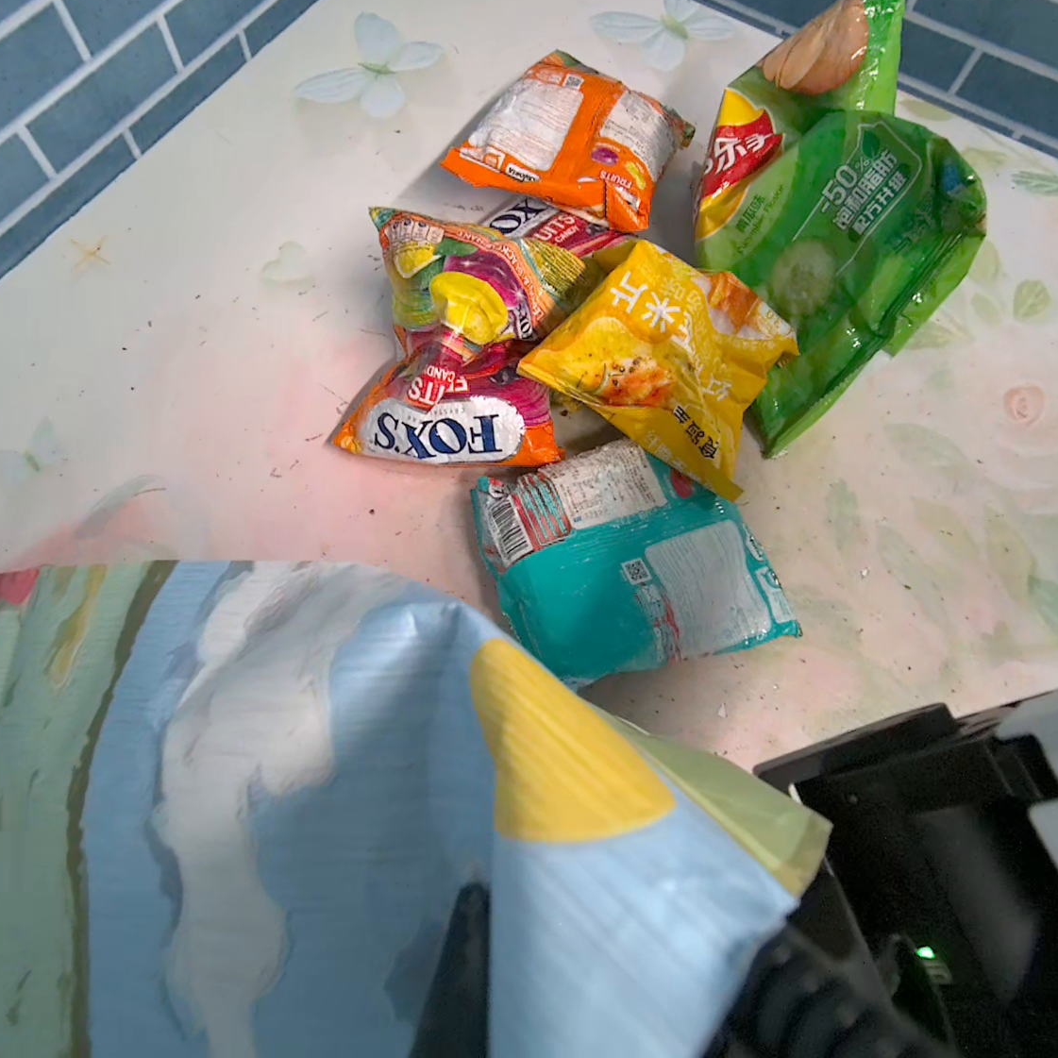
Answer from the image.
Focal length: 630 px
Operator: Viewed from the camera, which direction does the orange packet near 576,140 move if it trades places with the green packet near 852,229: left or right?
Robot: right
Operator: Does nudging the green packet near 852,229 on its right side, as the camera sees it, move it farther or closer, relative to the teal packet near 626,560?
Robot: closer
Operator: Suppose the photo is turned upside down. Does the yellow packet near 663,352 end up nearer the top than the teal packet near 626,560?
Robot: no
